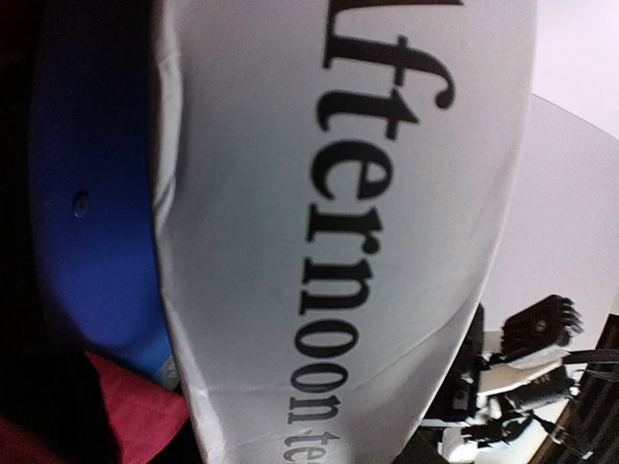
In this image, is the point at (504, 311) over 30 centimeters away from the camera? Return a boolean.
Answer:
True
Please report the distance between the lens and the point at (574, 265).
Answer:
62.2 centimeters.
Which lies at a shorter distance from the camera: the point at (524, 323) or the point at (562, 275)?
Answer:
The point at (524, 323).
